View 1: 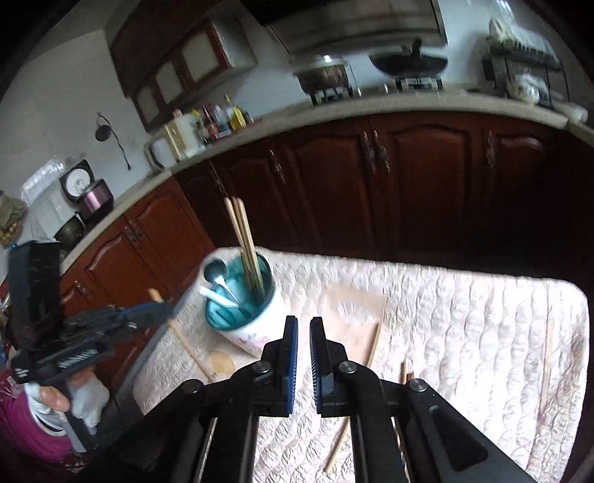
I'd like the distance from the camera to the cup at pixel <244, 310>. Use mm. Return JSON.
{"answer_mm": 356}
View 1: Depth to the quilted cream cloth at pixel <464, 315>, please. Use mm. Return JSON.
{"answer_mm": 261}
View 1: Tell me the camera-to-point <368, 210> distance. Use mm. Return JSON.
{"answer_mm": 896}
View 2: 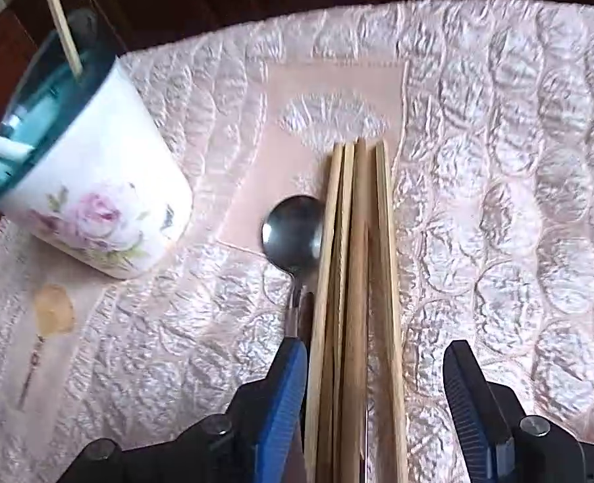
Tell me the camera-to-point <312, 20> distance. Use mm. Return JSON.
{"answer_mm": 250}
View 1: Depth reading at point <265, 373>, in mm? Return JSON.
{"answer_mm": 70}
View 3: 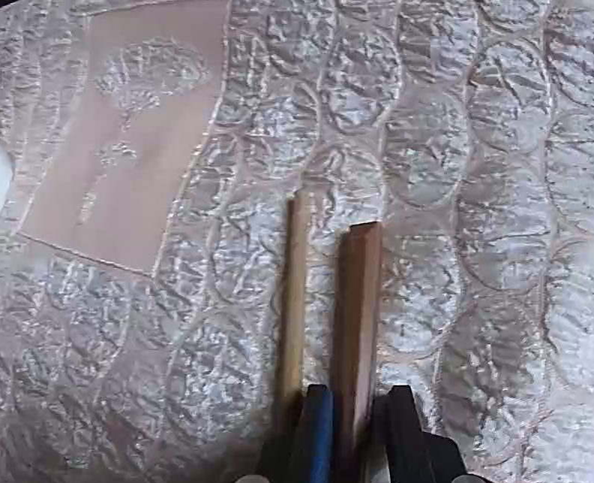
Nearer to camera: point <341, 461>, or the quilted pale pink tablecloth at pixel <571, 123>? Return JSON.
{"answer": "point <341, 461>"}
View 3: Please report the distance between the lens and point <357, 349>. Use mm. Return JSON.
{"answer_mm": 124}
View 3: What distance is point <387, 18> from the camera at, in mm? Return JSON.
{"answer_mm": 161}
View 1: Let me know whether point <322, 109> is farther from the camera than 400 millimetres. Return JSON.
{"answer": true}
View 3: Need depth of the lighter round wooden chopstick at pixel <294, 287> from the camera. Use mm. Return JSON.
{"answer_mm": 144}
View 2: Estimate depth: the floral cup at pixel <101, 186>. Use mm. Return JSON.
{"answer_mm": 200}
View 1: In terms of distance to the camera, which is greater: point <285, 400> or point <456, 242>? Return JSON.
{"answer": "point <456, 242>"}
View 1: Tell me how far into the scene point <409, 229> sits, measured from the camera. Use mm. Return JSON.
{"answer_mm": 869}
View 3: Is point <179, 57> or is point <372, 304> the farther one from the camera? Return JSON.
{"answer": "point <179, 57>"}
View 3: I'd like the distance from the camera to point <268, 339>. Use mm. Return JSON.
{"answer_mm": 139}
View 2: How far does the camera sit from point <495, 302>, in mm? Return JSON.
{"answer_mm": 159}
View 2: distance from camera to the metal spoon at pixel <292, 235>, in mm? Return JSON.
{"answer_mm": 218}
